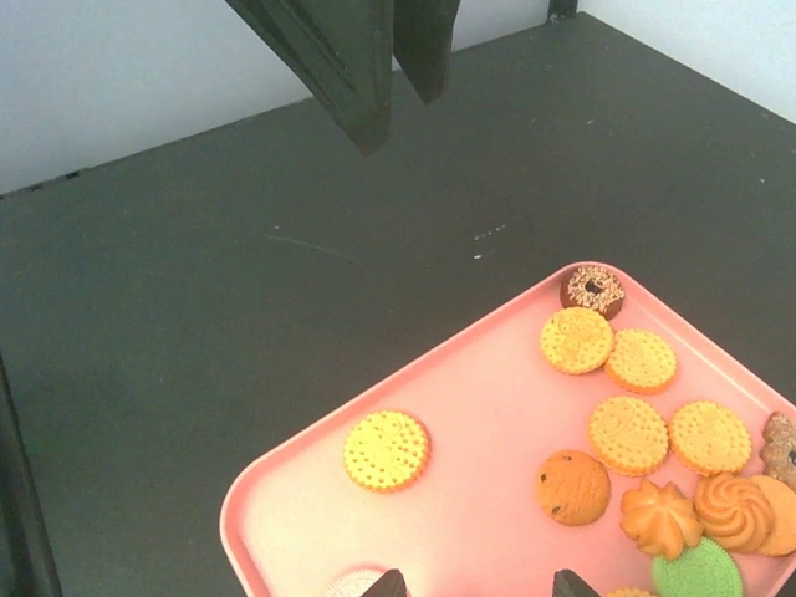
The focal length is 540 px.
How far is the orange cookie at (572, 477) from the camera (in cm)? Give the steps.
True size ≈ 4.1 cm
Edge pixels: (572, 450), (572, 525)
Apparent size = 525 - 450 = 75 px
Distance from the camera = focal length * true size / apparent size = 540 * 4.1 / 75 = 29.5 cm
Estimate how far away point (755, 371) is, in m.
0.362
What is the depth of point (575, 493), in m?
0.296
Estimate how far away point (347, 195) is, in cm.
46.3
